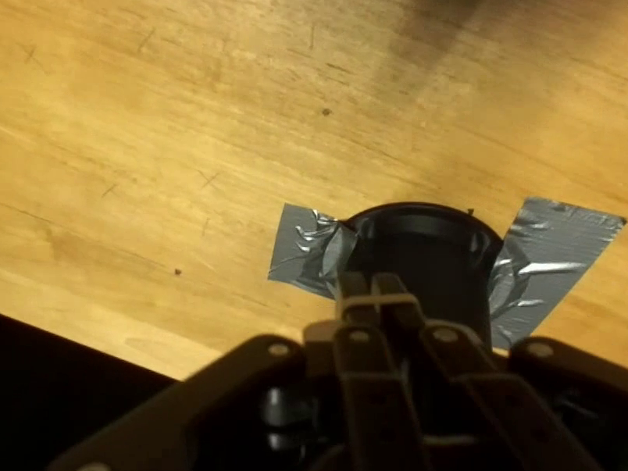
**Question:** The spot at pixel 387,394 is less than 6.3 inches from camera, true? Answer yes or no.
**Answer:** yes

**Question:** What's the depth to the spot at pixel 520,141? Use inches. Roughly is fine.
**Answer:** 11

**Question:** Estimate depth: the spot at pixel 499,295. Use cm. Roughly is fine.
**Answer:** 35

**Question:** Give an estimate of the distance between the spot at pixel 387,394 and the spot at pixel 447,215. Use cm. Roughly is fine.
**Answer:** 22

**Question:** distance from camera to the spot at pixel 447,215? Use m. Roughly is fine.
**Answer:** 0.31

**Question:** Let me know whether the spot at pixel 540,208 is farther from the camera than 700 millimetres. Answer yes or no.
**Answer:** no

